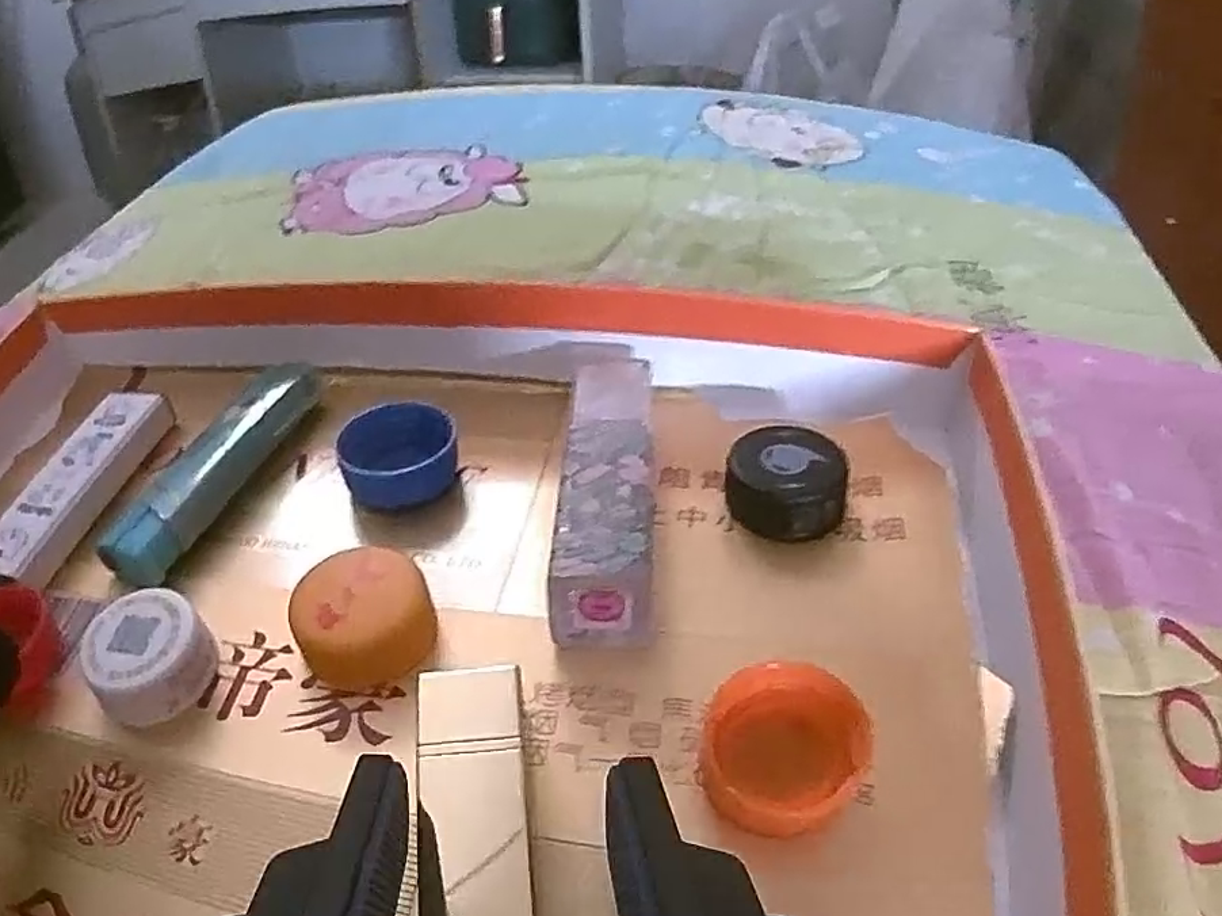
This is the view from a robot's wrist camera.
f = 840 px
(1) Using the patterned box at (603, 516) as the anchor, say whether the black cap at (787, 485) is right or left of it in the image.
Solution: right
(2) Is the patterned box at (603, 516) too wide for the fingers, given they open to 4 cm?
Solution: nope
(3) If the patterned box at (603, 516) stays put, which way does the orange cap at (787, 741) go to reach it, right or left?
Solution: left
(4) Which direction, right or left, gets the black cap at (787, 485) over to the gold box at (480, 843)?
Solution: left
